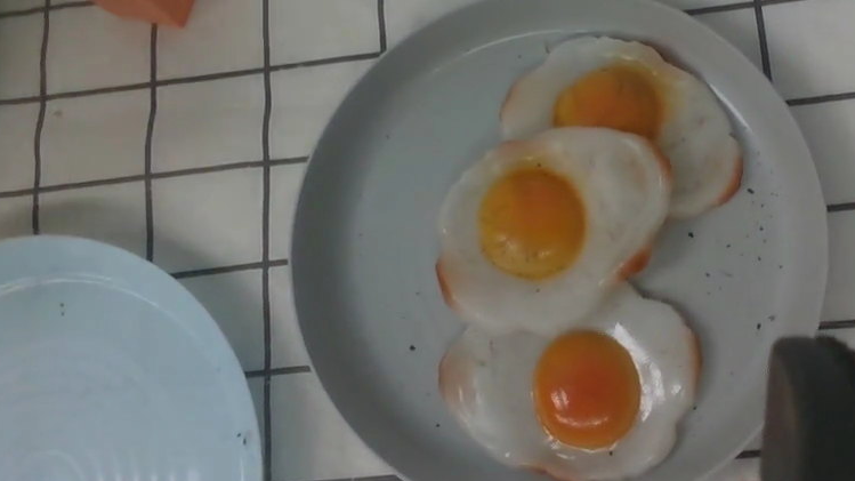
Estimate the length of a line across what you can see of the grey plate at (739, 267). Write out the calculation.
Actual size: about 18.6 cm
Edge pixels: (291, 255), (825, 255)
Apparent size = 825 - 291 = 534 px
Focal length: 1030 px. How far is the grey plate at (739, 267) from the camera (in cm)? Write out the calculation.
Depth = focal length * actual size / apparent size = 1030 * 18.6 / 534 = 35.9 cm
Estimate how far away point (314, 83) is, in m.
0.408
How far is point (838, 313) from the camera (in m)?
0.350
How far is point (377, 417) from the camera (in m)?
0.359
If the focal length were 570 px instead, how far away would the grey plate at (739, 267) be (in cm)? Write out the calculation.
Depth = focal length * actual size / apparent size = 570 * 18.6 / 534 = 19.9 cm
